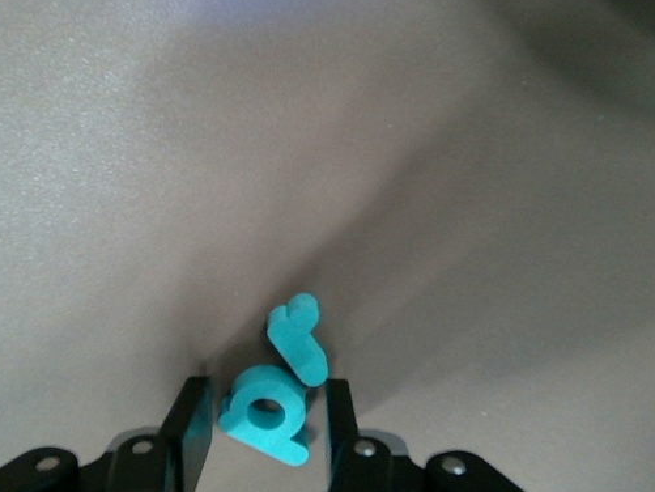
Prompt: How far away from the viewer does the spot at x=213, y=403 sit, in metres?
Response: Somewhere near 0.161 m.

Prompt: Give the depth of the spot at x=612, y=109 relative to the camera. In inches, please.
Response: About 5.6 in.

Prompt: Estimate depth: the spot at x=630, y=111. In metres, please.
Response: 0.143 m, roughly.

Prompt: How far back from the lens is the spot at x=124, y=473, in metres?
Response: That's 0.108 m.

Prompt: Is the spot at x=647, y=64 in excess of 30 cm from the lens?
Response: no

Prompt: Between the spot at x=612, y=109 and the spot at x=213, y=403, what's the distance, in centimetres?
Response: I get 14.7 cm.

